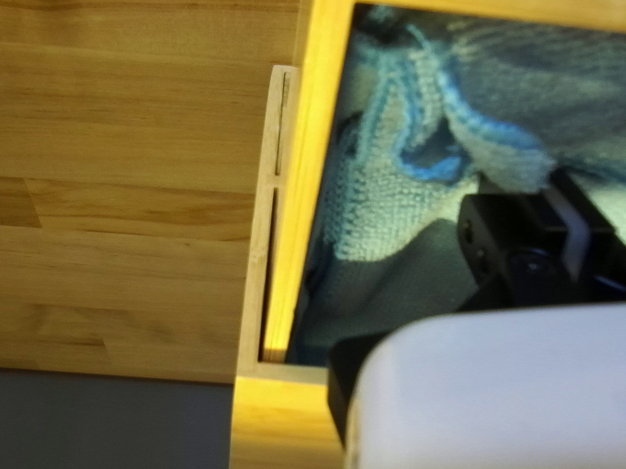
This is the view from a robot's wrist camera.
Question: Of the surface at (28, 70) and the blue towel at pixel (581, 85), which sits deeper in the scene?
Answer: the surface at (28, 70)

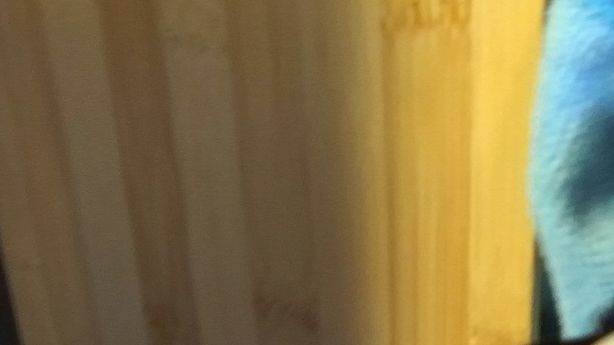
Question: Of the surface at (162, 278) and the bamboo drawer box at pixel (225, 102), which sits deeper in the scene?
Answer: the surface at (162, 278)

